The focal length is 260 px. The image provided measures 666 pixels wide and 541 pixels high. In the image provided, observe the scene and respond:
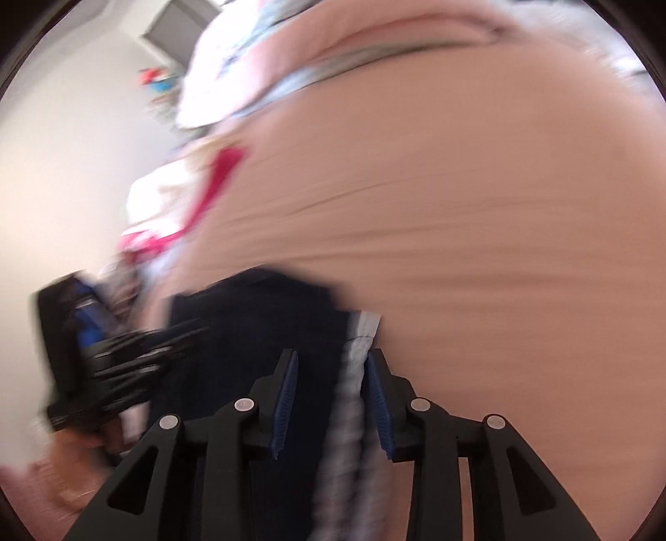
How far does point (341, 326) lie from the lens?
13.9cm

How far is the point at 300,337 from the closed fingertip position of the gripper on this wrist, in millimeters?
30

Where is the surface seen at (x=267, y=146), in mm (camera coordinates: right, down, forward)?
(-111, -244, 380)

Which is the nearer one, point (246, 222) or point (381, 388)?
point (381, 388)

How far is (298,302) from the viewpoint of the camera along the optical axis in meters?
0.16

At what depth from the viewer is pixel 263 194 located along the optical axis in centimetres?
28.2

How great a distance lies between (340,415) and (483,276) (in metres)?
0.10

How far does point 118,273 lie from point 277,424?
544mm

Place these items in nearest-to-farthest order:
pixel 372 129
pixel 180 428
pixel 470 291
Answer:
pixel 180 428 → pixel 470 291 → pixel 372 129

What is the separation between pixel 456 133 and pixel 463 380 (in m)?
0.18

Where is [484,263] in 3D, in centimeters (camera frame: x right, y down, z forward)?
(7.6, -1.3, 11.1)

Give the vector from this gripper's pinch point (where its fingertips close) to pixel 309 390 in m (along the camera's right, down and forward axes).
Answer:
(-0.014, 0.018, 0.001)

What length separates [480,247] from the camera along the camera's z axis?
0.12 m

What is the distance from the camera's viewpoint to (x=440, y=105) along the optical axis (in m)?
0.19

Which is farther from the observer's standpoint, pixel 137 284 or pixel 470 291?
pixel 137 284

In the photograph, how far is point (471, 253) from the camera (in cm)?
11.8

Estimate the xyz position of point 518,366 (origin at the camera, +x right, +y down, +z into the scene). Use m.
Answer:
(0.077, 0.032, 0.083)

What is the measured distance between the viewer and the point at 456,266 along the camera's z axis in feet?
0.39

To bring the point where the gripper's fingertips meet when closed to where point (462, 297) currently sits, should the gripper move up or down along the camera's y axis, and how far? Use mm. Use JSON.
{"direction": "up", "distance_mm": 33}

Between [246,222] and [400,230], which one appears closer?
[400,230]

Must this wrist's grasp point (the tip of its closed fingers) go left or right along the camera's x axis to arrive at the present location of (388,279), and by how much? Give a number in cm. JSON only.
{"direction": "right", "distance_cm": 2.9}

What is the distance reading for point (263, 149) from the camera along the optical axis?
384mm

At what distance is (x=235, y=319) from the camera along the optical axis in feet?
0.61

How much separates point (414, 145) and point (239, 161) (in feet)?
1.22

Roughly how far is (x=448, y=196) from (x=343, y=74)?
500 mm

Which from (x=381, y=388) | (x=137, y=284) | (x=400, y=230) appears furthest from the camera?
(x=137, y=284)

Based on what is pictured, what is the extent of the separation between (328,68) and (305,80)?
76 mm
